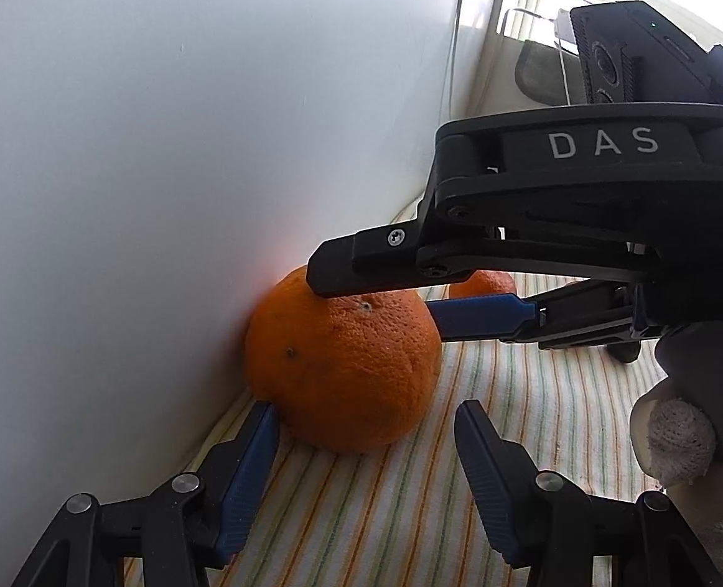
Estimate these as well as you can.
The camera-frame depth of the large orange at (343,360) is 124 mm.
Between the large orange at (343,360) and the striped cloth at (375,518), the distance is 58 mm.
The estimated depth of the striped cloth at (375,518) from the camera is 118 mm.
